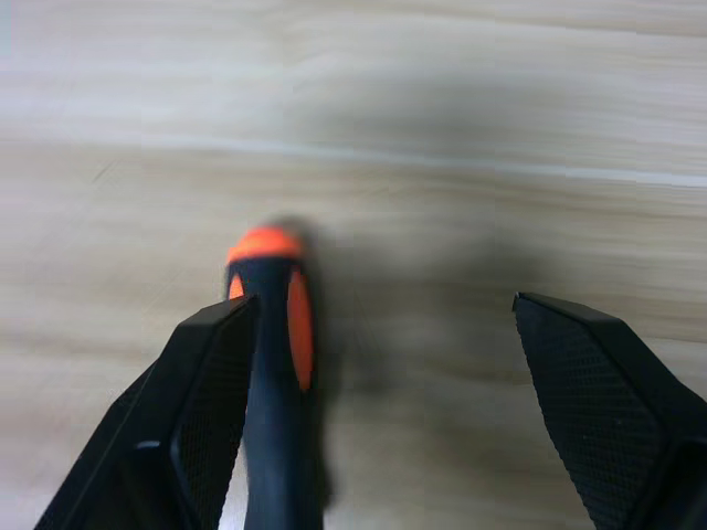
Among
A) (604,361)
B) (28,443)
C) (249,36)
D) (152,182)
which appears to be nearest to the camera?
(604,361)

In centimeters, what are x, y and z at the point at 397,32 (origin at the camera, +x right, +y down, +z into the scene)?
(1.8, -10.0, 18.4)

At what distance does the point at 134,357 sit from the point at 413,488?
0.098 m

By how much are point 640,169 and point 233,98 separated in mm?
160

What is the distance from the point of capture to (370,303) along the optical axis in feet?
0.481

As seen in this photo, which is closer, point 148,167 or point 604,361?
point 604,361

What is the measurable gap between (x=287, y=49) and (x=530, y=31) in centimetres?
10.4

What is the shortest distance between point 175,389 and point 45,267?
12.2 centimetres

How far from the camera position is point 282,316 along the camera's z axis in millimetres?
132

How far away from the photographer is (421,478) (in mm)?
129

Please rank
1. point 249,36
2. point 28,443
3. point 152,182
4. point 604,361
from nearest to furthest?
point 604,361
point 28,443
point 152,182
point 249,36

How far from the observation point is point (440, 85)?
17.6 cm

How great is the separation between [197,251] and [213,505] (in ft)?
0.329

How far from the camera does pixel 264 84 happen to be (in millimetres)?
176

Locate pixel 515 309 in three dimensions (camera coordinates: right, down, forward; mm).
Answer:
(39, 10, 104)

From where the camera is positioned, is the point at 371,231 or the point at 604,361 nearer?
the point at 604,361

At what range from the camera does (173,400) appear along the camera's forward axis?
0.204ft

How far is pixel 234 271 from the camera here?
13.8cm

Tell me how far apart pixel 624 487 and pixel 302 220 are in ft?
0.395

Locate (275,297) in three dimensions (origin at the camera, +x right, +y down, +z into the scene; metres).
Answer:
(-0.024, 0.009, 0.133)

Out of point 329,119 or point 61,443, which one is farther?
point 329,119

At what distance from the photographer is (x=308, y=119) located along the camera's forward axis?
171mm

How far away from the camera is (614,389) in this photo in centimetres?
6.7
